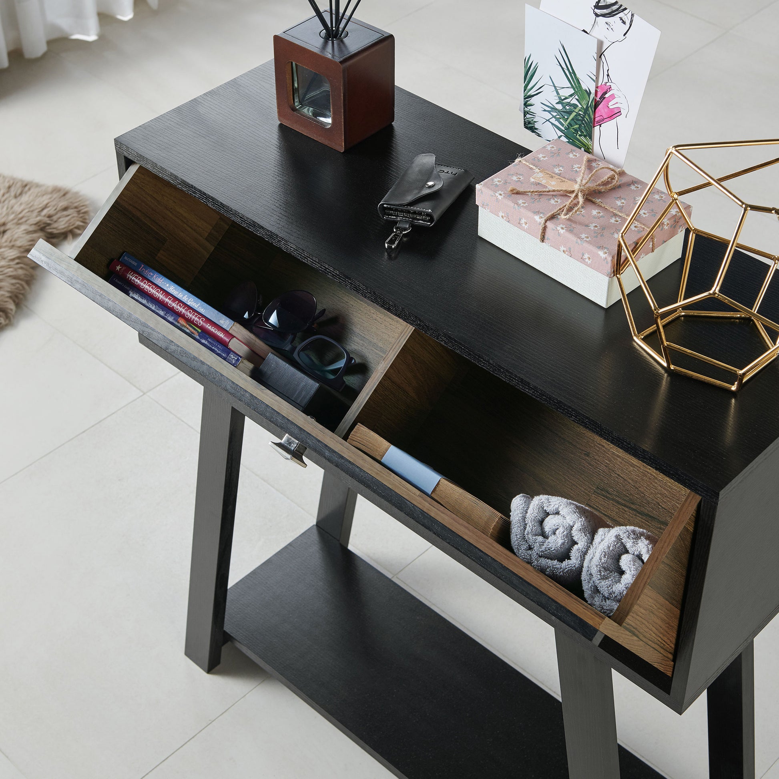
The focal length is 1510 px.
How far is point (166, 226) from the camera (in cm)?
166.8
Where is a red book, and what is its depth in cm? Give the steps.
Location: (185, 311)
Opposite edges: (111, 262), (261, 362)
Apparent span = sqrt((261 - 111)**2 + (362 - 262)**2) = 180 px
True span ~ 18.6 cm
Distance = focal length * true span / apparent span = 1510 * 18.6 / 180 = 156.0 cm
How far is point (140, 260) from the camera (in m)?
1.623
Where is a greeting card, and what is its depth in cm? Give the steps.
Location: (559, 80)
Opposite edges: (549, 15), (569, 143)
Apparent span = sqrt((569 - 549)**2 + (143 - 15)**2) = 130 px
True span ~ 12.0 cm
Distance = focal length * true span / apparent span = 1510 * 12.0 / 130 = 139.4 cm
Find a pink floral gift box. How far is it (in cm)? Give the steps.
Location: (583, 219)
Opposite edges: (476, 191), (680, 241)
Apparent span = sqrt((680 - 476)**2 + (241 - 191)**2) = 210 px
True span ~ 19.1 cm
Distance = focal length * true span / apparent span = 1510 * 19.1 / 210 = 137.3 cm
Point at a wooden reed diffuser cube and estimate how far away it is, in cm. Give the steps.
Location: (334, 82)
Opposite edges: (274, 43), (393, 119)
Apparent span = sqrt((393 - 274)**2 + (119 - 43)**2) = 141 px
True span ~ 14.3 cm
Distance = focal length * true span / apparent span = 1510 * 14.3 / 141 = 153.1 cm
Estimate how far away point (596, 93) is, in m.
1.374
